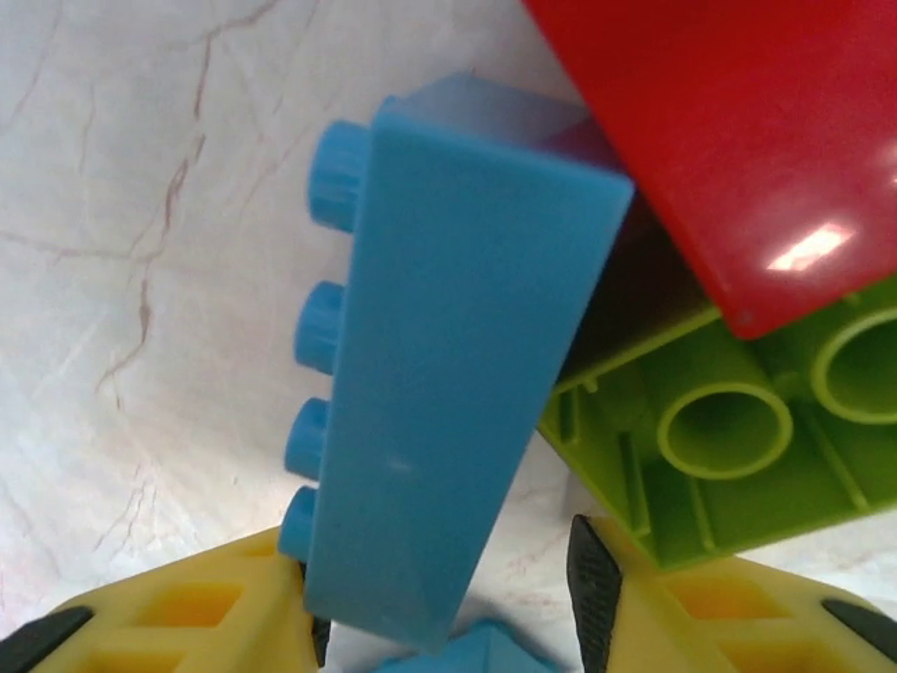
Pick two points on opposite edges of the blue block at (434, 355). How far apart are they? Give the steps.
Actual size ~ 2.6 cm
Edges: (309, 303), (546, 402)
Size in the image = sqrt((546 - 309)**2 + (402 - 303)**2) = 257 px
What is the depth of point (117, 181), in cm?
7.9
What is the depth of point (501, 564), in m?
0.107
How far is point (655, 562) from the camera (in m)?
0.067
